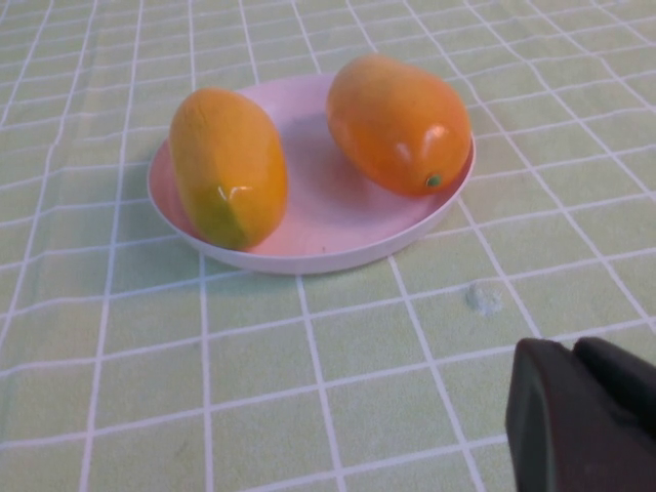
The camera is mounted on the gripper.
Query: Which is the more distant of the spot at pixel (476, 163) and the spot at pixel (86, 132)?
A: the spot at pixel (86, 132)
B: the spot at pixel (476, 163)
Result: A
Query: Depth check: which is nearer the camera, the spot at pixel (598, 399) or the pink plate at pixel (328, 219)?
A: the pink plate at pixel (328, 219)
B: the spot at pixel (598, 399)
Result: B
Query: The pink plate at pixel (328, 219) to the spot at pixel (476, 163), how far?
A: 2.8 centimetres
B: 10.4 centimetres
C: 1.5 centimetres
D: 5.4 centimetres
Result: B
